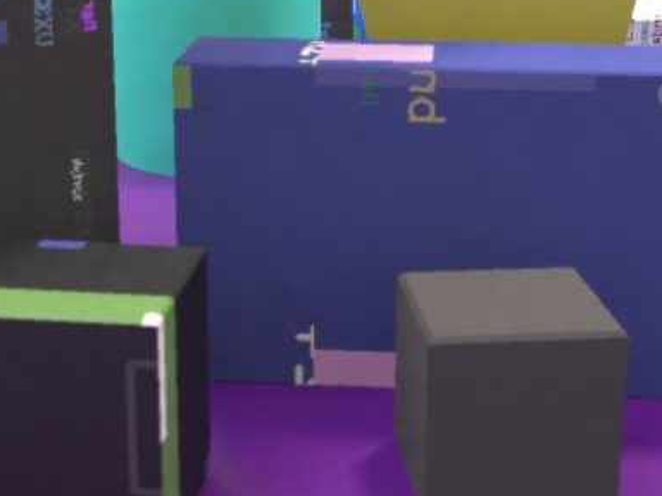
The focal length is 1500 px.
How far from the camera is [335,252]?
395 mm

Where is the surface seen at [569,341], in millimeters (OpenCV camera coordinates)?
(52, 20, 326)

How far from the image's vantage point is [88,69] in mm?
374

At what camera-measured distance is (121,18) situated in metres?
0.60

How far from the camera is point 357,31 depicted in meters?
0.65

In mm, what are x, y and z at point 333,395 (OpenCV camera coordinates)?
(1, 39, 402)

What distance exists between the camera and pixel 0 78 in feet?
1.19

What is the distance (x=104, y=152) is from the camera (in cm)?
38.3

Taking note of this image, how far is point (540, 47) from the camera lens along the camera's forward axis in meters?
0.41

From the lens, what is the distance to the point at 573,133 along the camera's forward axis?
38.0 centimetres

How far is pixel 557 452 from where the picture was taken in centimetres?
33.4

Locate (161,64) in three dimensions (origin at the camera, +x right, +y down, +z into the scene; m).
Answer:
(-0.067, -0.073, 0.595)
